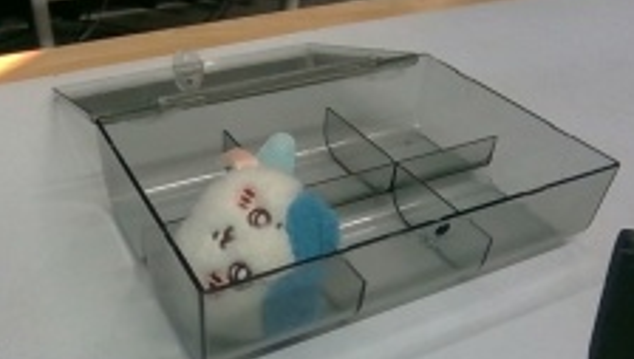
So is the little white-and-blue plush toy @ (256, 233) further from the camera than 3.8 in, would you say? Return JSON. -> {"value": true}
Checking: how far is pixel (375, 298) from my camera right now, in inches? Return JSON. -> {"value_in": 9.1}
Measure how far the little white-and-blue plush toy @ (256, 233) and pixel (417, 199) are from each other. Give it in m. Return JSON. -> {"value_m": 0.100}
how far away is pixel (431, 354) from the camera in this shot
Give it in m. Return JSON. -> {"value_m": 0.228}
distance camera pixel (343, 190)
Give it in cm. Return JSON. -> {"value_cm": 27.8}
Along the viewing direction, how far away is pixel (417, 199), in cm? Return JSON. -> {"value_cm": 28.8}
